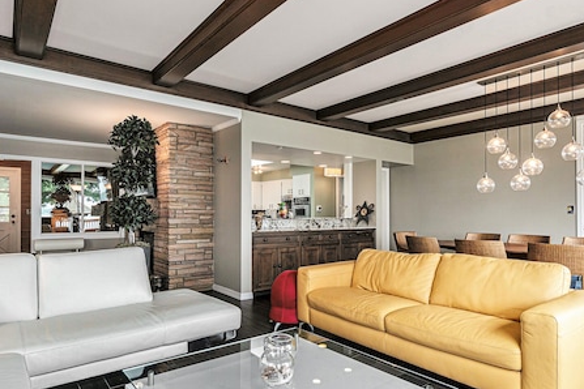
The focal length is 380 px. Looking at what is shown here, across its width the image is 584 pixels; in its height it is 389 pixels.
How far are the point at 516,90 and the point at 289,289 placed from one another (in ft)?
13.5

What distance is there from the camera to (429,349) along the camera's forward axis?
2.38 metres

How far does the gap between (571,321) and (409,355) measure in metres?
0.96

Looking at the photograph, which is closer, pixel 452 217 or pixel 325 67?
pixel 325 67

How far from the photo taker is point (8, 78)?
145 inches

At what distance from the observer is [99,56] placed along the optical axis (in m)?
3.95

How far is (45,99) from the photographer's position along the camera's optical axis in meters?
4.35

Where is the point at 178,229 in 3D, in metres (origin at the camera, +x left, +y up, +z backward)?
(1.58, -0.49, -5.23)

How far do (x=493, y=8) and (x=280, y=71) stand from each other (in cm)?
227

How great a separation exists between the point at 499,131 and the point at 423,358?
5.19 metres

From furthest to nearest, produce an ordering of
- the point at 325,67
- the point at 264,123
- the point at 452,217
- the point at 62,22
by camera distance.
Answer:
the point at 452,217
the point at 264,123
the point at 325,67
the point at 62,22

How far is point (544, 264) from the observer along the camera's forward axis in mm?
2536

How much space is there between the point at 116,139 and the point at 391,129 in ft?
15.4

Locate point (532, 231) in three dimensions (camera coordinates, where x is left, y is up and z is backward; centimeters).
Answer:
(-382, -60, -596)

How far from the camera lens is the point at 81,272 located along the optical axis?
113 inches

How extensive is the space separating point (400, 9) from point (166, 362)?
3.02 m

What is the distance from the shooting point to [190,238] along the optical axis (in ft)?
17.6

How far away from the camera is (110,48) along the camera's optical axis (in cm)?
376

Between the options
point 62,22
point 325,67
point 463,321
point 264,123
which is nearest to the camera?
point 463,321

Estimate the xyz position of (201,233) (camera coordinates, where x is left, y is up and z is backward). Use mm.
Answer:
(1320, -572, -5495)

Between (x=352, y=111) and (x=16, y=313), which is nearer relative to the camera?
(x=16, y=313)

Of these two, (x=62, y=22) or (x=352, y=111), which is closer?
(x=62, y=22)

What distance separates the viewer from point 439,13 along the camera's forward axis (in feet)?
9.61
